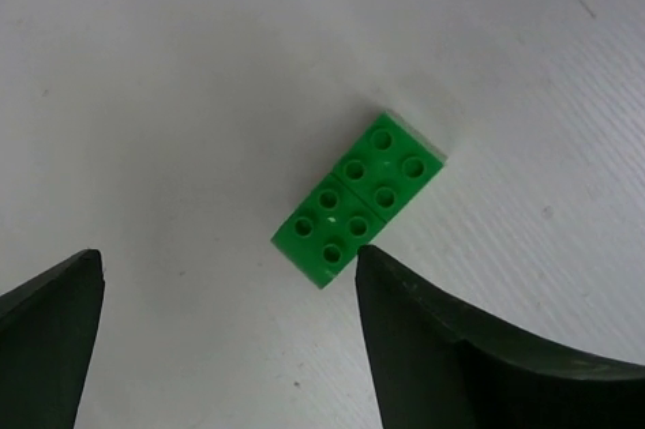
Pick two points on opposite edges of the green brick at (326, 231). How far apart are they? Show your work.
Physical size ≈ 4.1 cm
Opposite edges: (296, 265), (358, 197)
Apparent size = √((358 − 296)² + (265 − 197)²) = 92 px
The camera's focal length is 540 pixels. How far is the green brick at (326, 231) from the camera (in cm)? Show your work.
Distance = focal length × physical size ÷ apparent size = 540 × 4.1 ÷ 92 = 24.1 cm
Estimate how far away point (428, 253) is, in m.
0.247
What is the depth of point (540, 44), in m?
0.218
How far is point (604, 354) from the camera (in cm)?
22.5
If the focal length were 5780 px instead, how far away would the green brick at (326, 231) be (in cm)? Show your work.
Distance = focal length × physical size ÷ apparent size = 5780 × 4.1 ÷ 92 = 257.6 cm
